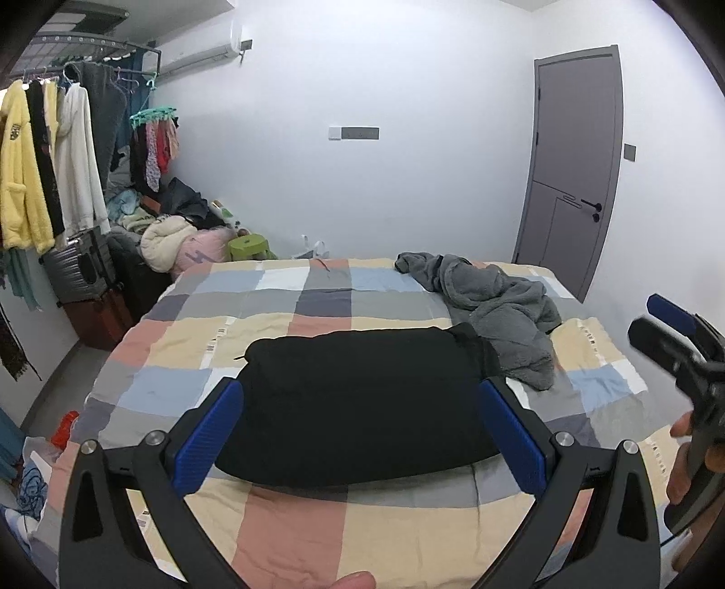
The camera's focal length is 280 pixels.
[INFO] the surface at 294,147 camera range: 1.68 m
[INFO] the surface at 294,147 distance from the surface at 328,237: 0.72 m
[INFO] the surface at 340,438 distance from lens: 0.38 m
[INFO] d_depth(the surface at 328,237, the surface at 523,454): 1.98 m
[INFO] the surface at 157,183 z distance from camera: 1.29 m
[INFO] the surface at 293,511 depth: 0.37 m
